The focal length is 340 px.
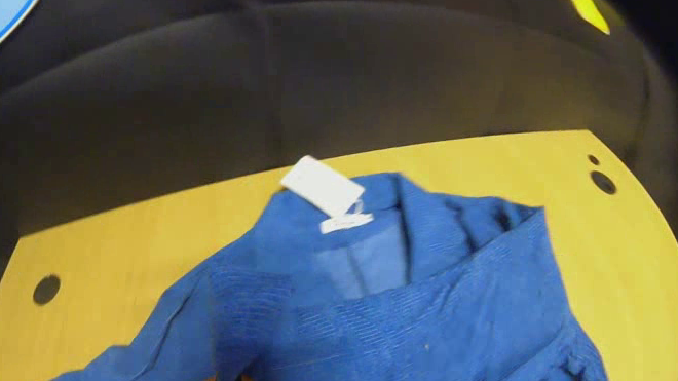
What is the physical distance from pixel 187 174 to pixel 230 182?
0.209 ft

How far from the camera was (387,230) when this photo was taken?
36.3 cm

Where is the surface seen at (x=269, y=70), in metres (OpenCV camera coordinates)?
(-0.065, -0.155, 0.344)

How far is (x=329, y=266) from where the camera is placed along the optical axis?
1.067 feet

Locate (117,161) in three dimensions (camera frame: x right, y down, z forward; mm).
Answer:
(-283, -56, 362)

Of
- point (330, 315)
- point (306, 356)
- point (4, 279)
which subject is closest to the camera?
point (306, 356)

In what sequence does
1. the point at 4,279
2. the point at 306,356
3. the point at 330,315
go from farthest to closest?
the point at 4,279
the point at 330,315
the point at 306,356

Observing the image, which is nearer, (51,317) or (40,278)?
(51,317)

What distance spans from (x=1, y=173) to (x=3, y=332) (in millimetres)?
275

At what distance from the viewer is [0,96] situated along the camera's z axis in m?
0.211

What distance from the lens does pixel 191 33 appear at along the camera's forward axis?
0.279m

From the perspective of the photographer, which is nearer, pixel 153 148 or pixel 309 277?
pixel 309 277

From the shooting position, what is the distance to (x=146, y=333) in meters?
0.256

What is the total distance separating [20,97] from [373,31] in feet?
1.332

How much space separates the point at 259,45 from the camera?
31.7cm

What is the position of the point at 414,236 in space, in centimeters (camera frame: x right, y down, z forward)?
(8.3, 5.1, 34.7)

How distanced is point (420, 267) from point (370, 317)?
0.086 meters

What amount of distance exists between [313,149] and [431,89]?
0.644 ft

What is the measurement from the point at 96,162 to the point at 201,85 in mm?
189

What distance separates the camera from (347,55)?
0.356 metres

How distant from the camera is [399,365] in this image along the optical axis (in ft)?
0.764

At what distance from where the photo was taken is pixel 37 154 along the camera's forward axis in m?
0.292

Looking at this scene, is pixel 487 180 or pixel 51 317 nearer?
pixel 51 317
